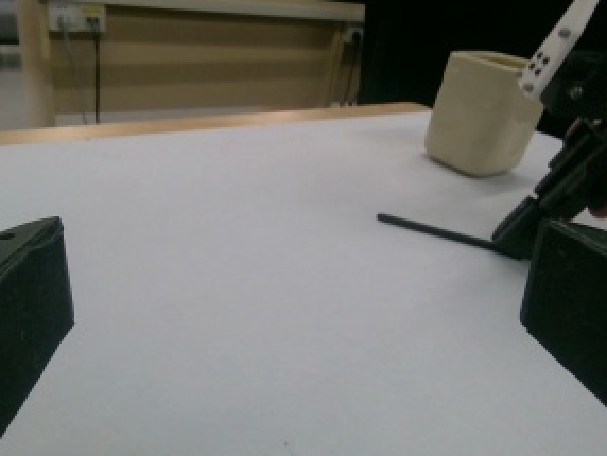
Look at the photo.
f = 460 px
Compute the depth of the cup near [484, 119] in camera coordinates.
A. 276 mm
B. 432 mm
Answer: B
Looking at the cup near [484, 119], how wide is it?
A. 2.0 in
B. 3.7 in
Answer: B
